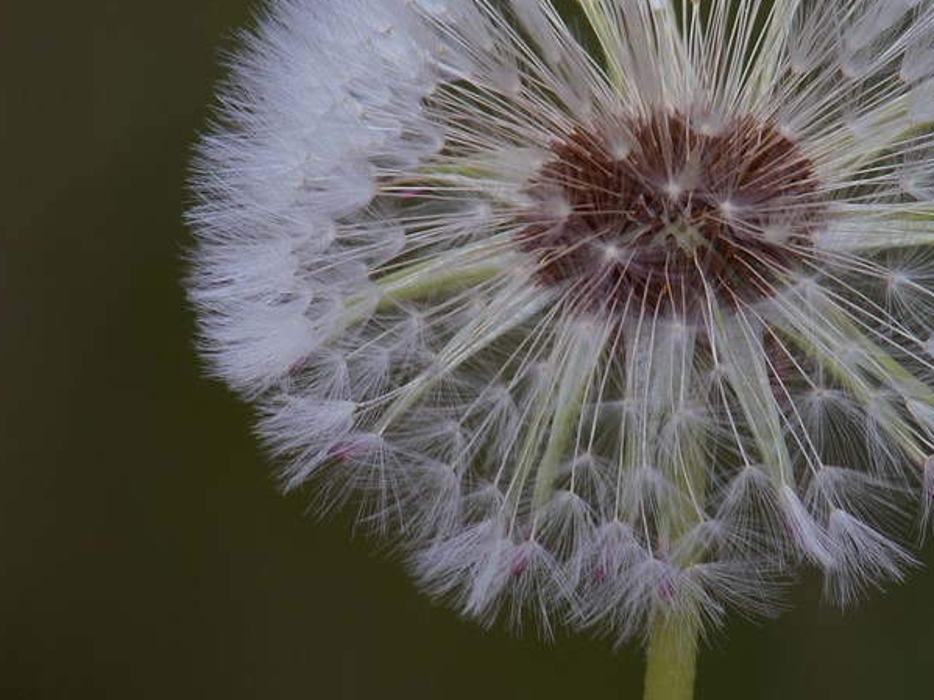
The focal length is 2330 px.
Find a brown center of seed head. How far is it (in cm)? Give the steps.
Location: (669, 214)
Edge pixels: (520, 229), (816, 201)
Size in the image = √((816 − 520)² + (229 − 201)²) = 297 px
Real size ≈ 1.4 cm
Depth = focal length × real size / size in the image = 2330 × 1.4 / 297 = 11.0 cm
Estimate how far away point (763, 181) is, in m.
0.110
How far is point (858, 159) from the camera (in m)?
0.110
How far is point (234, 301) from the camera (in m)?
0.111
